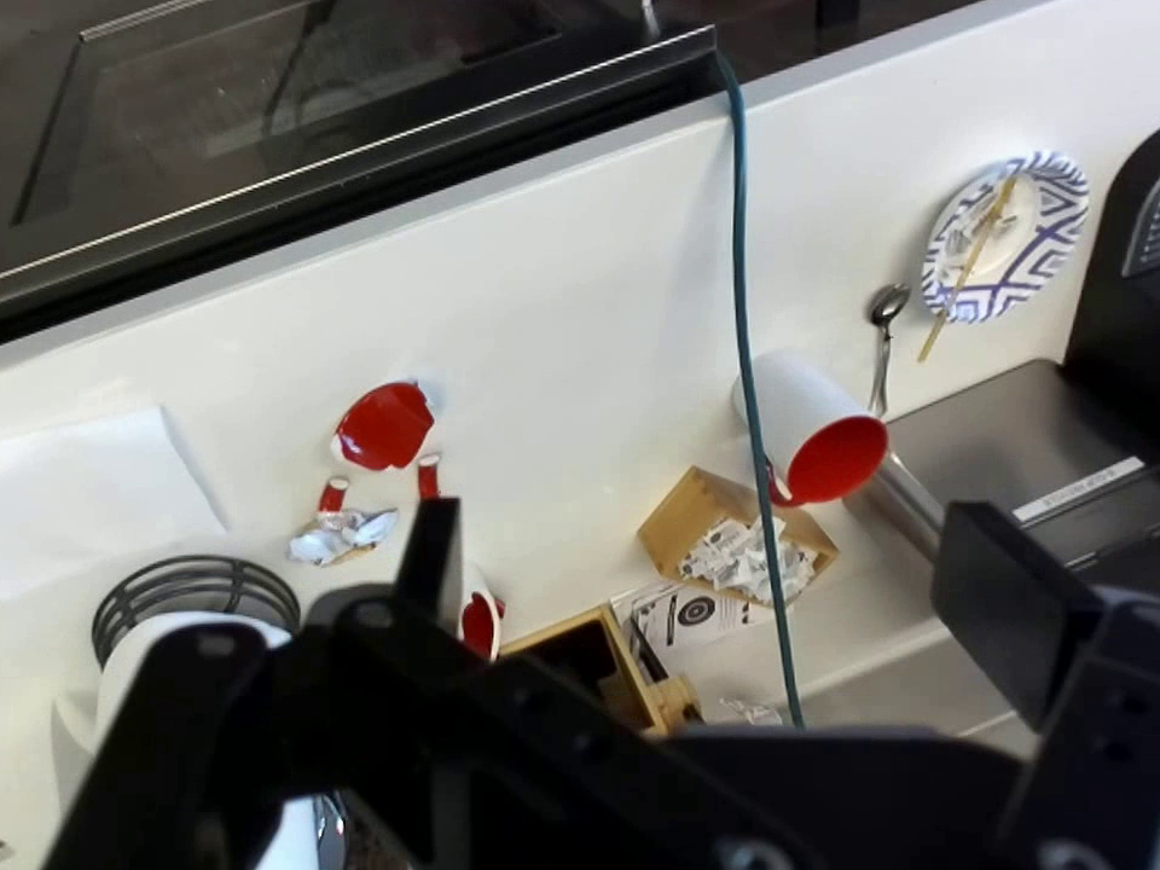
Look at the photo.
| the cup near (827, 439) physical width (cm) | 8 |
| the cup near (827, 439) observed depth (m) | 0.71 |
